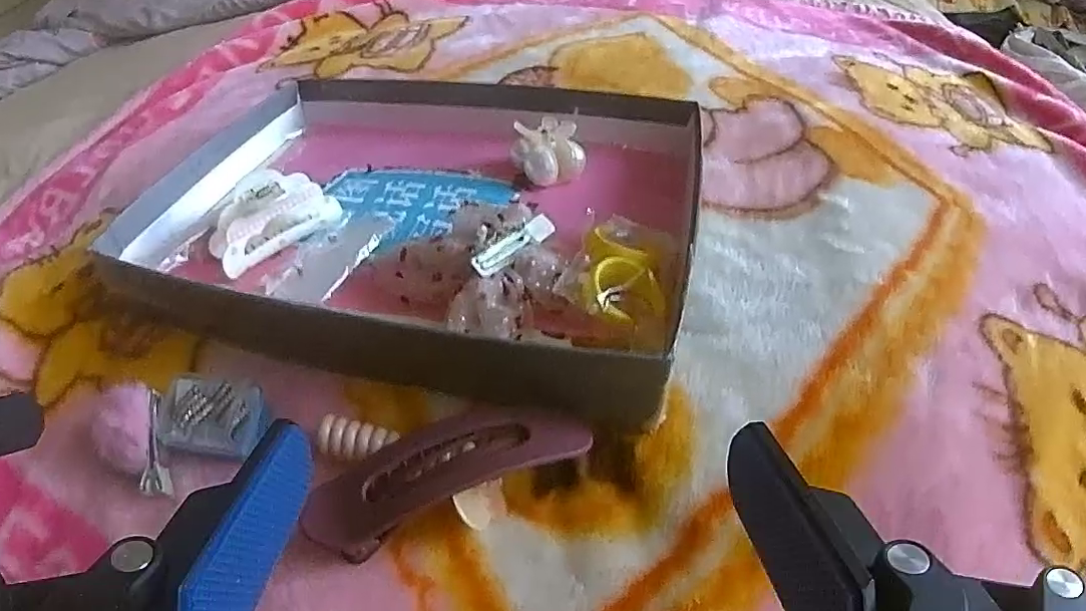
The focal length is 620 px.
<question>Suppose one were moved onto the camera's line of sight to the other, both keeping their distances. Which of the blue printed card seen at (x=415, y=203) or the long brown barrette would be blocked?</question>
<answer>The blue printed card.</answer>
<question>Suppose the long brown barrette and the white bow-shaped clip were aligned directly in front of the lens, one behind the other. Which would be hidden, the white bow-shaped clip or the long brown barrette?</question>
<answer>The white bow-shaped clip.</answer>
